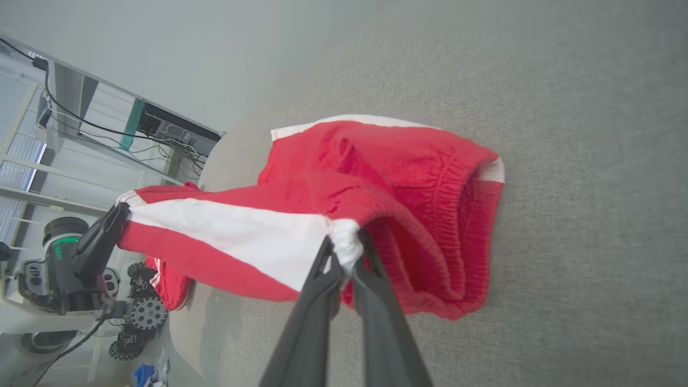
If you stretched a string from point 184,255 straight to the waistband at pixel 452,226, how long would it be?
20.5 centimetres.

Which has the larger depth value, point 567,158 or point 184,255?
Point 184,255.

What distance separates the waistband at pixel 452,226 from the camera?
14.7 centimetres.

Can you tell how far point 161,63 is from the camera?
68.3 centimetres.

